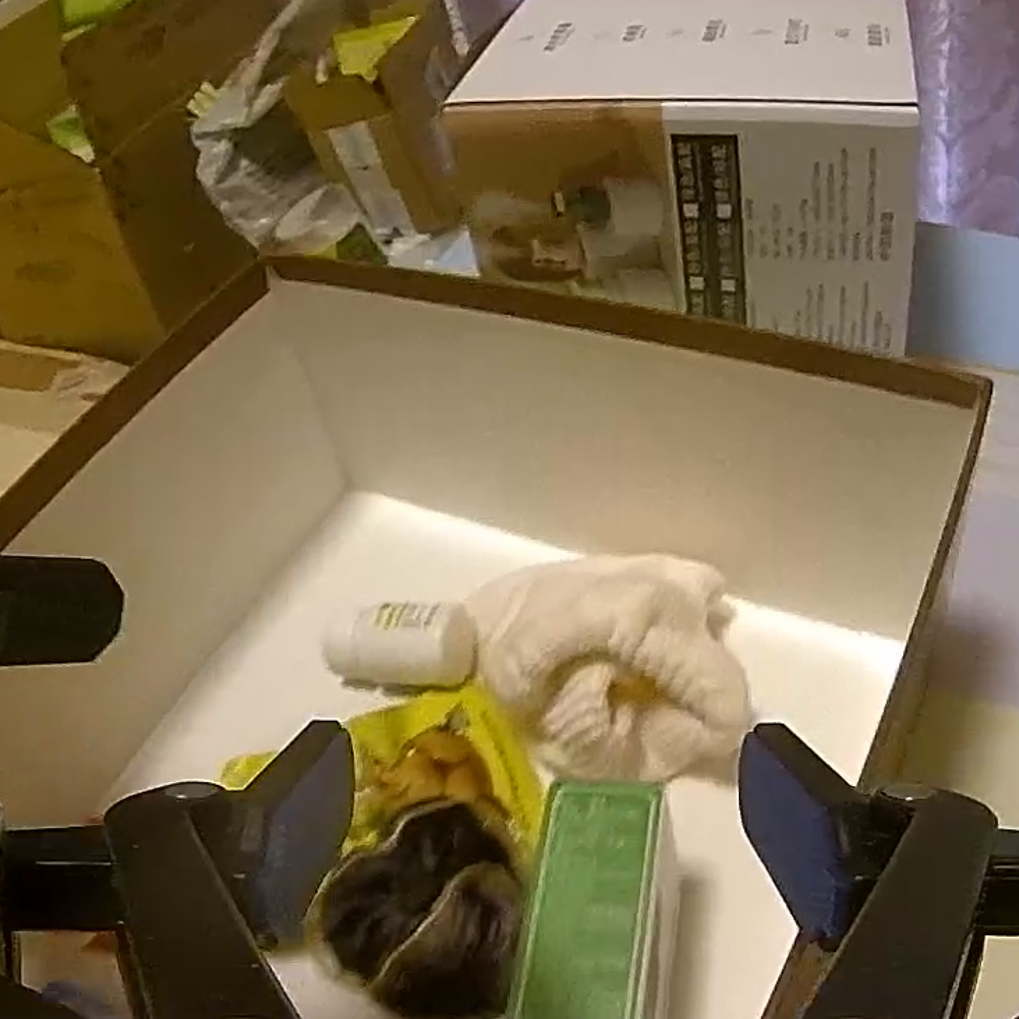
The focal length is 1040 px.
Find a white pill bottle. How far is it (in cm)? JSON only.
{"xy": [403, 643], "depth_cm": 31.2}
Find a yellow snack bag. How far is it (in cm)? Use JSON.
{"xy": [432, 757], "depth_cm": 29.0}
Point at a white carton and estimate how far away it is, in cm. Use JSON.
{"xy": [715, 158], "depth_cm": 34.3}
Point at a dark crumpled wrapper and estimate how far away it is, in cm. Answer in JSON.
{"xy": [424, 909], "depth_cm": 23.2}
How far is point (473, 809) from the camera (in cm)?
25.3
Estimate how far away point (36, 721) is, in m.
0.29
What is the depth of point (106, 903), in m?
0.08
